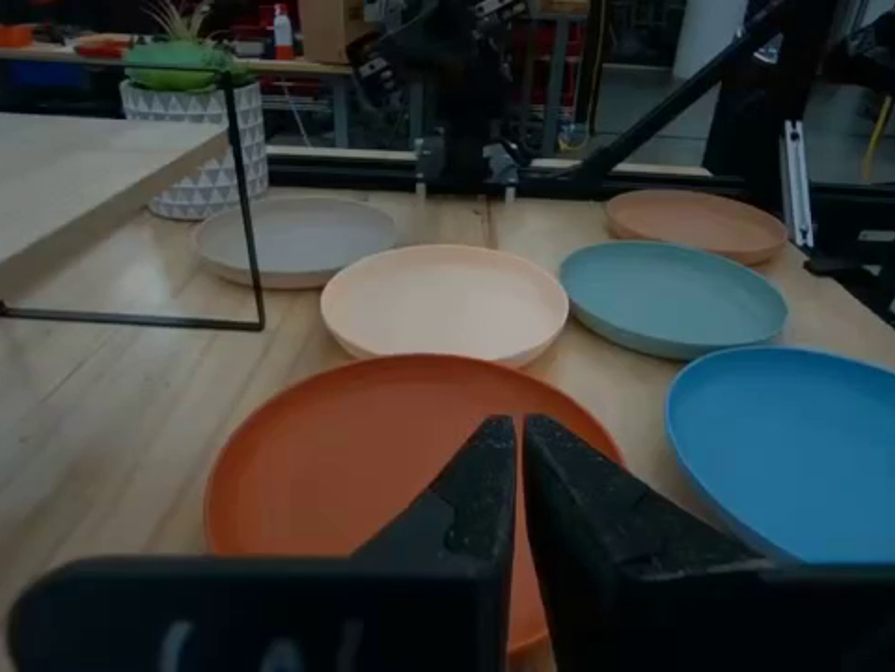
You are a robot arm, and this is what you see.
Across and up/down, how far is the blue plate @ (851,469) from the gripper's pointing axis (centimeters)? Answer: Go 20.2 centimeters right and 12.7 centimeters down.
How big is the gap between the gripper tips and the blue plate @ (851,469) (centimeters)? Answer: I'd put it at 30.9 centimeters.
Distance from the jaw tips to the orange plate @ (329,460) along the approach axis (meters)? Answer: It's 0.182 meters.
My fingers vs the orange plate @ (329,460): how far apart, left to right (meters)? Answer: It comes to 0.086 meters left.
